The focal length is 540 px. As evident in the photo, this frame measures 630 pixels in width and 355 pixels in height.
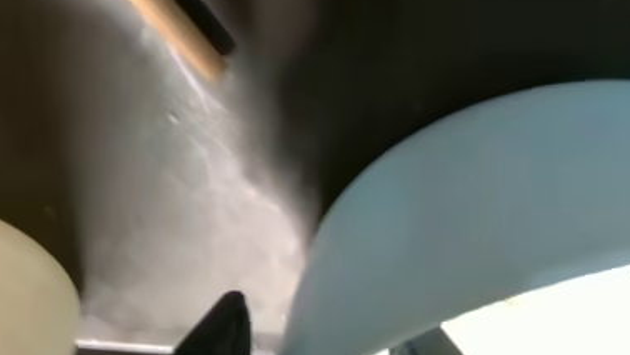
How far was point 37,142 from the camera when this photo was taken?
0.100 m

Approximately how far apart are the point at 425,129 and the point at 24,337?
3.22 inches

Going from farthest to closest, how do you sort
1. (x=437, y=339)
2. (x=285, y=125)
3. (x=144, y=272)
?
1. (x=144, y=272)
2. (x=285, y=125)
3. (x=437, y=339)

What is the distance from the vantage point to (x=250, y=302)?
0.130m

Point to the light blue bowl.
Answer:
(569, 175)

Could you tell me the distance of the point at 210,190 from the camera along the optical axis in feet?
0.351

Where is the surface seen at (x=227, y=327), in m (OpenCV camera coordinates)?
(-0.013, 0.021, 0.079)

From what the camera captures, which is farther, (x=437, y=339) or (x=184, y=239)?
(x=184, y=239)

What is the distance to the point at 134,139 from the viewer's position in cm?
9.9

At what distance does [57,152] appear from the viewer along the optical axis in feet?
0.331

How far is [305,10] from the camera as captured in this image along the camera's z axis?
83mm

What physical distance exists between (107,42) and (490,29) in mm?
62

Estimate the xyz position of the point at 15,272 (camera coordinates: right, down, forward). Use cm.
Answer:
(-5.8, 1.8, 10.6)

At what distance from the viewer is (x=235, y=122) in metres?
0.097

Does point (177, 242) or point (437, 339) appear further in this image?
point (177, 242)

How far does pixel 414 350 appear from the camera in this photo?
0.074 metres

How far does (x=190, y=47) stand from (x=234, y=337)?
4.4 cm

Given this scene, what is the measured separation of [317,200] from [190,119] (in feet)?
0.098
